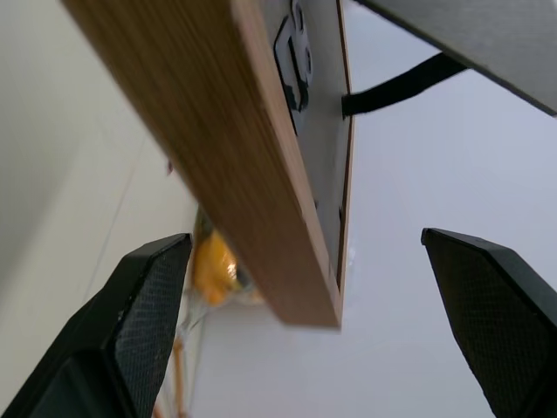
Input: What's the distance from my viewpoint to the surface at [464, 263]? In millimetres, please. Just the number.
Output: 84
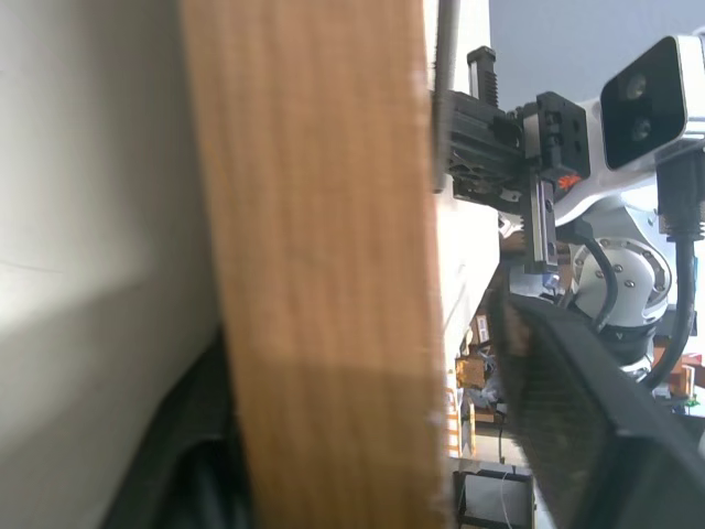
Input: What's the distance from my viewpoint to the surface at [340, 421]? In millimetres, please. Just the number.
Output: 58
